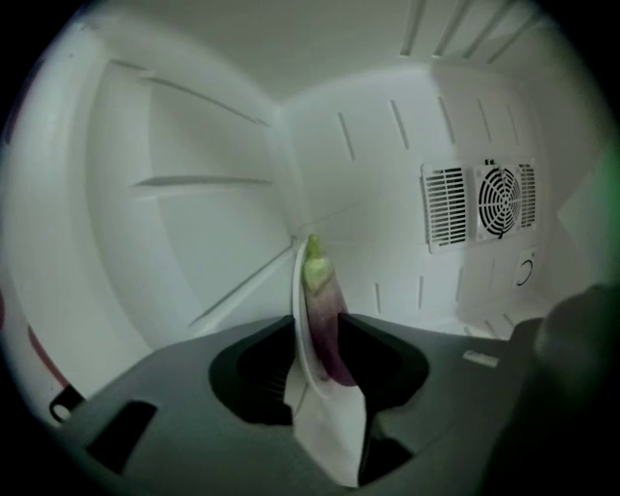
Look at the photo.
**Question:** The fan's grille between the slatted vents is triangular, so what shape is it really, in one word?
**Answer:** Round

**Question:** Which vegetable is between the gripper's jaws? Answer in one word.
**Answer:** Eggplant

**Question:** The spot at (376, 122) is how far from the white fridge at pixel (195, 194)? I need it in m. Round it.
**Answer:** Just about 0.19 meters.

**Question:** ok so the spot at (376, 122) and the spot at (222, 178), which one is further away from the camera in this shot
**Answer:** The spot at (376, 122) is more distant.

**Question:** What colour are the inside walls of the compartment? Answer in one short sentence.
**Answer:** The inside walls are white.

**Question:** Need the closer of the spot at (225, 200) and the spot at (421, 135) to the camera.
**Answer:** The spot at (225, 200), I think.

